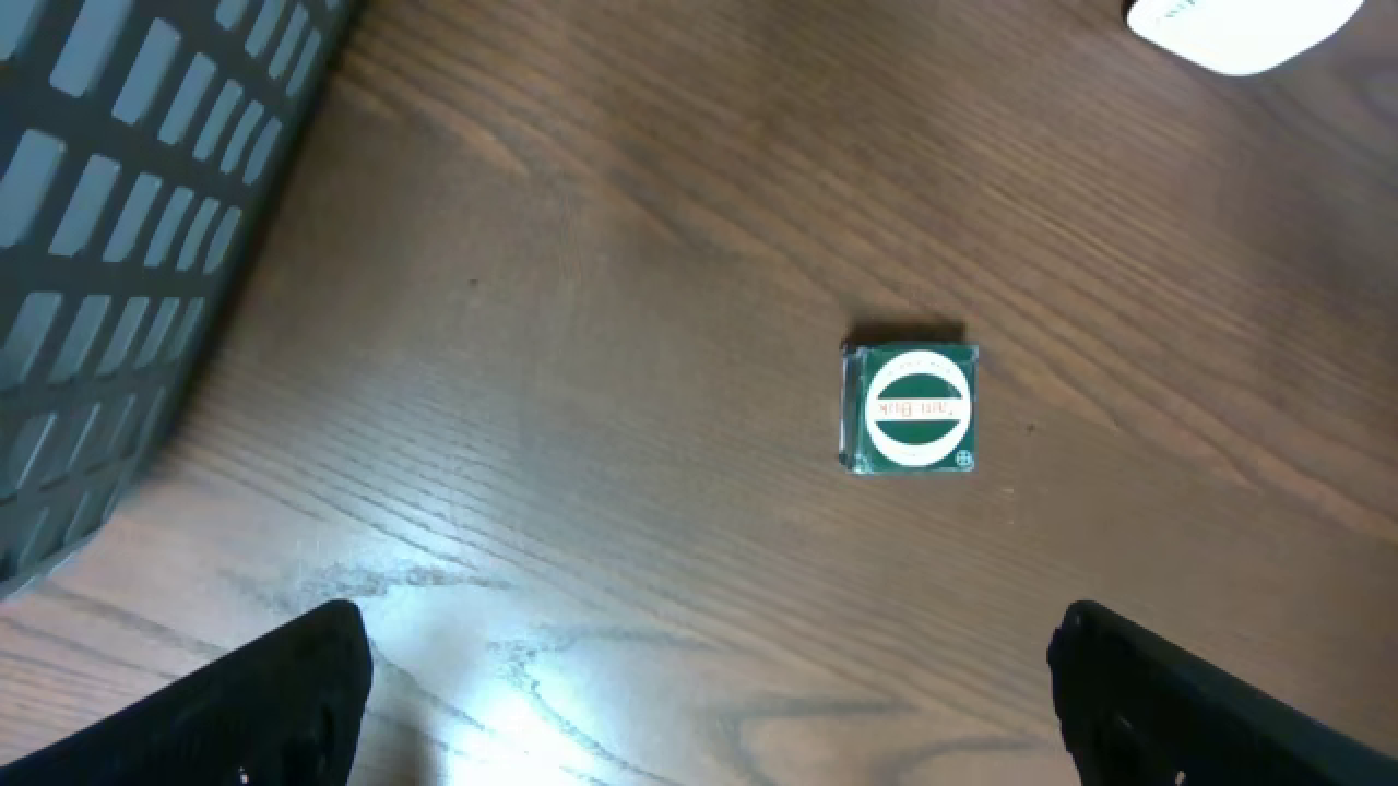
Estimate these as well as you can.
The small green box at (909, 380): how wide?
My estimate is 2.6 inches.
